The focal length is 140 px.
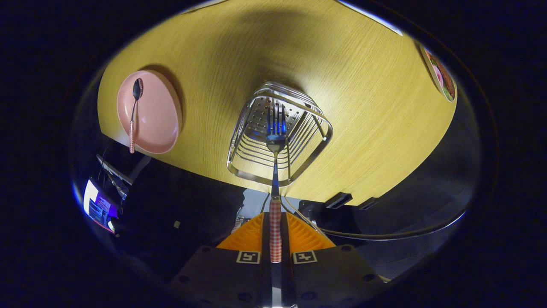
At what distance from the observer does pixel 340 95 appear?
165 mm

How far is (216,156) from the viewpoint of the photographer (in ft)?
0.867

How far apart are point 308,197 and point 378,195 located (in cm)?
26.9

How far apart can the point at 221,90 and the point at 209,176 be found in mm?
236

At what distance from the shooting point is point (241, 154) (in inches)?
10.26

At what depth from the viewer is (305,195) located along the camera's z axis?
1.176 feet

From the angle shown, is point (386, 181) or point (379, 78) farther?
point (386, 181)

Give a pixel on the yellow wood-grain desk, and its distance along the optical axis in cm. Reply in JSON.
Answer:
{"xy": [363, 107], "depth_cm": 17.4}

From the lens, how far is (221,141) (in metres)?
0.237

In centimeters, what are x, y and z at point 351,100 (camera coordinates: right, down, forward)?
(10.9, -10.0, 16.9)

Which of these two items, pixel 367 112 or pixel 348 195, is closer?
pixel 367 112

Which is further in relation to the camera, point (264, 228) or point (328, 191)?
point (328, 191)

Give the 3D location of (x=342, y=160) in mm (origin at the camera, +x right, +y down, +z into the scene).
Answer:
(132, 2, 260)

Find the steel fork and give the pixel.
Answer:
[275, 171]

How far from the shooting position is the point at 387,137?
20.9 centimetres

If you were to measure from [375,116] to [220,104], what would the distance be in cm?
25.1

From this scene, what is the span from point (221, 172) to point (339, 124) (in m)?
0.265

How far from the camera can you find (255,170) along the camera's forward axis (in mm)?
289

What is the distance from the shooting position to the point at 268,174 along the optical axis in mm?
295
